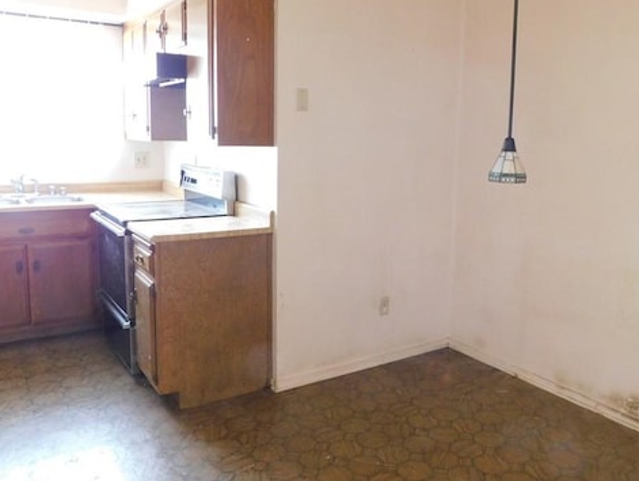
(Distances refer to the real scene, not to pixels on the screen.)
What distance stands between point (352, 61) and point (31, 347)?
102 inches

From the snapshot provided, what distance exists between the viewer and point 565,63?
274 centimetres

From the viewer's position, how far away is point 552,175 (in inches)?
112

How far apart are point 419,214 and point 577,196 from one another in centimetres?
92

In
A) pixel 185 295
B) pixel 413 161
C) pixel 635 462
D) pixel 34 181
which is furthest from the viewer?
pixel 34 181

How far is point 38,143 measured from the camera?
415cm

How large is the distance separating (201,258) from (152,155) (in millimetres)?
2017

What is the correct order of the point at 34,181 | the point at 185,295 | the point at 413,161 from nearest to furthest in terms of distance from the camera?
the point at 185,295, the point at 413,161, the point at 34,181

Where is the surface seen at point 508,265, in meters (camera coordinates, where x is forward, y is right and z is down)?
(3.18, 1.06, 0.14)

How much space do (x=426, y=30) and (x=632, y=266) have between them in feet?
5.49

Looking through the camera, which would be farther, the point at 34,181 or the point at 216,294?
the point at 34,181

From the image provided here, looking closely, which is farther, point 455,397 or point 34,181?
point 34,181

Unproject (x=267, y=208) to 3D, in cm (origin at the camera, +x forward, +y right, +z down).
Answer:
(299, -26, -17)

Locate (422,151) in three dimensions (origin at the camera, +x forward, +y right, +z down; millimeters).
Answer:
(3310, 601, -518)

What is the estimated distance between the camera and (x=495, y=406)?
2862 mm

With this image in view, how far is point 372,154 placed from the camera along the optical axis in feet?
10.3

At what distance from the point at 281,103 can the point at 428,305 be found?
1526 mm

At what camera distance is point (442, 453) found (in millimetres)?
2463

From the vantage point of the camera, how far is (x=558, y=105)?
2.79m

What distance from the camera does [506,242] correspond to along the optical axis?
317 cm

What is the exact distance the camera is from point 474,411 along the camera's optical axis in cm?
283

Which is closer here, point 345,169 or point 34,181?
point 345,169

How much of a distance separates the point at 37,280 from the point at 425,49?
9.03 feet
